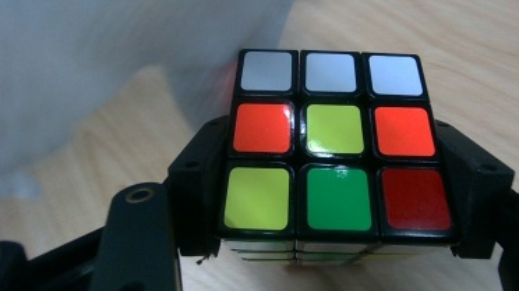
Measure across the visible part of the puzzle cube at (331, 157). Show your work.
True size ~ 5.6 cm
Endpoints: (228, 157), (440, 157)
Apparent size = 440 - 228 = 212 px
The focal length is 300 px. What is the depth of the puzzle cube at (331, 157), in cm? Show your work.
Depth = focal length * true size / apparent size = 300 * 5.6 / 212 = 7.9 cm
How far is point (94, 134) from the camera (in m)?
0.183
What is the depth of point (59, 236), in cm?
15.0
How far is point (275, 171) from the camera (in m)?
0.079
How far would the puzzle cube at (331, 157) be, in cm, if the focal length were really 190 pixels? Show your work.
Depth = focal length * true size / apparent size = 190 * 5.6 / 212 = 5.0 cm
